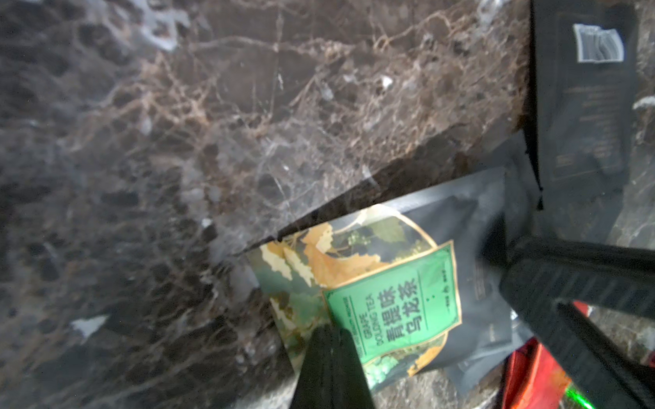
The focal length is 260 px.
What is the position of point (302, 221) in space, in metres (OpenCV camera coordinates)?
(-0.008, 0.005, 0.089)

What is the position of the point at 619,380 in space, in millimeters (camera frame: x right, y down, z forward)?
(85, 48, 75)

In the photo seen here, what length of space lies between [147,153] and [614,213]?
243 mm

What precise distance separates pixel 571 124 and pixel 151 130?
0.560 ft

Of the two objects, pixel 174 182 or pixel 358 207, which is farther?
pixel 358 207

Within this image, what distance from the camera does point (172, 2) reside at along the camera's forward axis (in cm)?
6.5

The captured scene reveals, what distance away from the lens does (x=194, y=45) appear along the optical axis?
0.068 m

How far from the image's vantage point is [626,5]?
0.415 ft

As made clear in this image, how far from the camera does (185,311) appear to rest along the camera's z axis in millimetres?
81

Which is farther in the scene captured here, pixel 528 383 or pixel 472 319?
pixel 528 383

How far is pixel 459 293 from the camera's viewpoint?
104 millimetres

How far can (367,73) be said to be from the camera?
86 mm

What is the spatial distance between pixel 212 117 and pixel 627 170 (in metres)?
0.229

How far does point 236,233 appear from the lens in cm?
8.2

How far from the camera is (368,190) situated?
0.312ft

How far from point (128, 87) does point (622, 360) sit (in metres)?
0.157

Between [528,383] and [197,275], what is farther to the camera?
[528,383]
